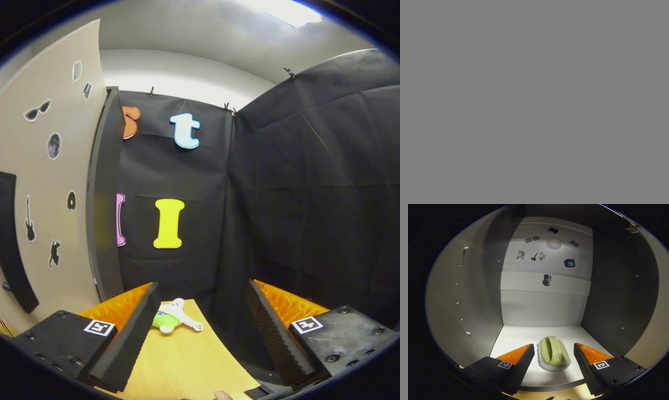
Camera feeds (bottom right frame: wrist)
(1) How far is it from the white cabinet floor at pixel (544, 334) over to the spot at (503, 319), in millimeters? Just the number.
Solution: 187
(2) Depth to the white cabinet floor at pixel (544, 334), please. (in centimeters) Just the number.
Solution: 32
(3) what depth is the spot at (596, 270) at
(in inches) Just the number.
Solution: 11
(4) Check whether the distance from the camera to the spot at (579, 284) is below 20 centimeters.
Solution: nope
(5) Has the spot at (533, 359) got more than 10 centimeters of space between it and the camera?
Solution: yep
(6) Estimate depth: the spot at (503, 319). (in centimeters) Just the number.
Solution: 35
